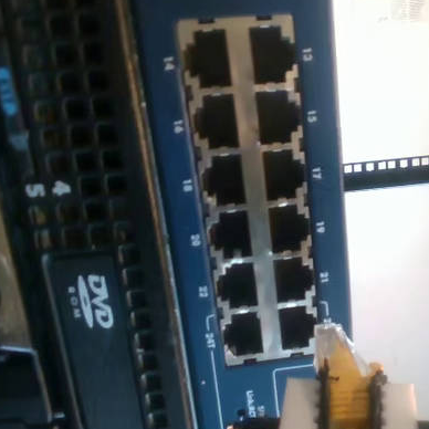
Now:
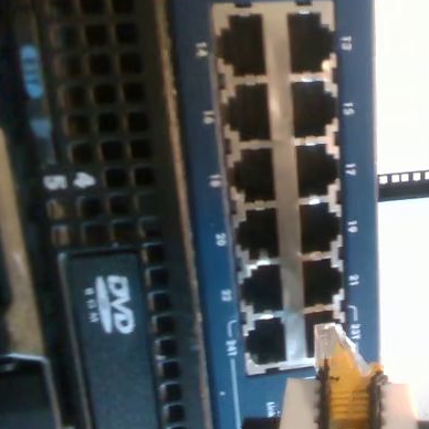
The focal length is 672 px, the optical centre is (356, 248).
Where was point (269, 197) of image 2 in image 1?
[239, 200]
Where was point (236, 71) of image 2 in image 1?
[202, 83]
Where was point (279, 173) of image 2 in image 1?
[248, 177]
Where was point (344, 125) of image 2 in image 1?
[308, 132]
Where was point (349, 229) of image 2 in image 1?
[318, 229]
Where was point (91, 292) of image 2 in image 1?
[73, 290]
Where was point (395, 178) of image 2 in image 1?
[415, 163]
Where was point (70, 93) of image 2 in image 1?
[44, 109]
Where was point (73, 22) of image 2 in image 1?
[44, 44]
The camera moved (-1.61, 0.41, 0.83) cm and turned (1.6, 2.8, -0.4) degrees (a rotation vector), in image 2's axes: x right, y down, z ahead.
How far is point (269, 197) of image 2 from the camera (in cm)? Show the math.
In image 1: (239, 200)
Lens distortion: small
Corrected for the turn = (239, 200) rotated by (-1.6, -2.8, 0.4) degrees = (205, 218)
Parallax in x = 205 − 269 = -64 px
Pixels from centre = 205 − 356 = -151 px
Depth = (focal length × move right − pixels from centre × move ahead) / parallax = (672 × (-1.61) − (-151) × 0.83) / (-64) = (-1081.92 − (-125.33)) / (-64) = -956.59 / (-64) = 14.9 cm
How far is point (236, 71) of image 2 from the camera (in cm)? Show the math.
In image 1: (202, 83)
Lens distortion: small
Corrected for the turn = (202, 83) rotated by (-1.6, -2.8, 0.4) degrees = (169, 100)
Parallax in x = 169 − 236 = -67 px
Pixels from centre = 169 − 356 = -187 px
Depth = (focal length × move right − pixels from centre × move ahead) / parallax = (672 × (-1.61) − (-187) × 0.83) / (-67) = (-1081.92 − (-155.21)) / (-67) = -926.71 / (-67) = 13.8 cm
